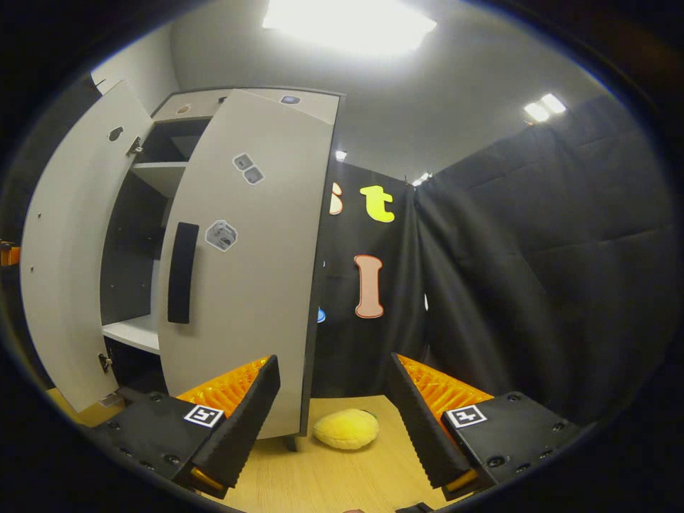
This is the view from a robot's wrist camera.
Please verify whether the lens is less than 170 cm from the point at 421,229. (yes/no)

Yes.

Work out how far the point at 488,334 is from the camera's viewpoint. Answer in a sentence.

The camera sees the point at 488,334 at a depth of 69.9 cm.

Give the depth of the point at 382,238 relative to the camera. Answer in a sentence.

Along the camera's viewing axis, the point at 382,238 is 109.8 cm out.

How far is the point at 311,264 from where the picture was taken? Answer in a sentence.

The estimated depth of the point at 311,264 from the camera is 39.4 cm.

So how far away from us is the point at 261,276 in this picture? Answer in a sentence.

Seen from the camera, the point at 261,276 lies at a depth of 34.6 cm.

For the log: distance between the point at 382,238 and the point at 265,185? Answer in a sentence.

The segment joining the point at 382,238 and the point at 265,185 has a length of 81.0 cm.

Measure the point at 421,229 to the point at 261,276, straight line. Answer in a sentence.

Taking depth into account, the point at 421,229 and the point at 261,276 are 103.9 cm apart.

From where this photo was taken, how far away is the point at 303,174? Answer in a sentence.

Along the camera's viewing axis, the point at 303,174 is 39.6 cm out.

